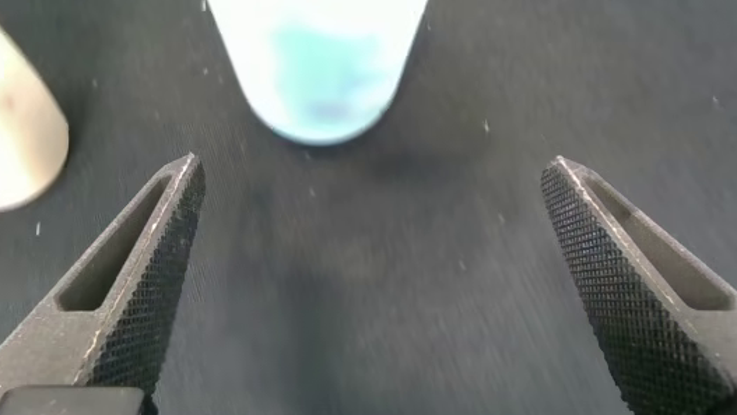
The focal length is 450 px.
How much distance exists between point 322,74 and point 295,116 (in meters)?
0.034

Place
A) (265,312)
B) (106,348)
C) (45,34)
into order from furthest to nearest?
(45,34) > (265,312) > (106,348)

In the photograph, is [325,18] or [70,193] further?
[70,193]

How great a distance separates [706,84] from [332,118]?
0.171 metres

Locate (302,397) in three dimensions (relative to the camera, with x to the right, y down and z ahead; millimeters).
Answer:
(-24, 69, 164)

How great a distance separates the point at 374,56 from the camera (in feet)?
0.427

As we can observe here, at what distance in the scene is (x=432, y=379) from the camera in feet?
0.557

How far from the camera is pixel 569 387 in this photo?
0.567 ft

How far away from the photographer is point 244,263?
0.175m

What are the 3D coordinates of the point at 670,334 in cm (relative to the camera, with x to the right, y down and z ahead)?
(5.2, 2.2, 8.3)

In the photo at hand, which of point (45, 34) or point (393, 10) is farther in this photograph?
point (45, 34)

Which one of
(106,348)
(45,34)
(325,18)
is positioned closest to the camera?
(106,348)

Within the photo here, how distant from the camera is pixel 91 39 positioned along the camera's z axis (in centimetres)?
19.5

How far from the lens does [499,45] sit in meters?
0.206

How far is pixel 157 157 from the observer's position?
0.601 feet

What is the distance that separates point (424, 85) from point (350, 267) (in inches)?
3.37

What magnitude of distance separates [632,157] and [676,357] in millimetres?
136

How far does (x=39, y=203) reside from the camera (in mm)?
174

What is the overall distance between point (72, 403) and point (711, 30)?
0.279 meters

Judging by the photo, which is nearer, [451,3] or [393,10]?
[393,10]

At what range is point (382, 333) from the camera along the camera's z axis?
0.172 metres

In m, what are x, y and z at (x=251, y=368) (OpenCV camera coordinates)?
(-0.044, 0.059, 0.165)

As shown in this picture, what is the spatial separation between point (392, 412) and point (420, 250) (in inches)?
2.37
